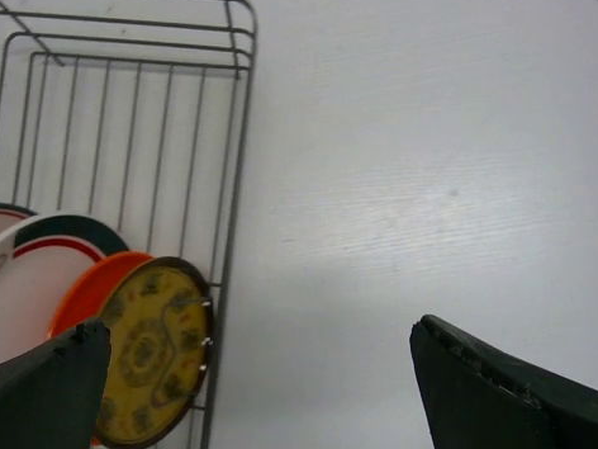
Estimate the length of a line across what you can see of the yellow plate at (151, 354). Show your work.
Physical span ≈ 15.0 cm
Edges: (152, 444), (154, 259)
Span in the image = √((154 − 152)² + (444 − 259)²) = 185 px
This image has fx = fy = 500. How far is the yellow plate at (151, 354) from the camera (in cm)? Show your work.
Depth = focal length × physical span ÷ span in the image = 500 × 15.0 ÷ 185 = 40.5 cm
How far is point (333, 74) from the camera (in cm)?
44.6
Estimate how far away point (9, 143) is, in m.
0.483
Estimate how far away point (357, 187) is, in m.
0.441
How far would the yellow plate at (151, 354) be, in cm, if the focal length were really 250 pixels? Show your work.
Depth = focal length × physical span ÷ span in the image = 250 × 15.0 ÷ 185 = 20.3 cm
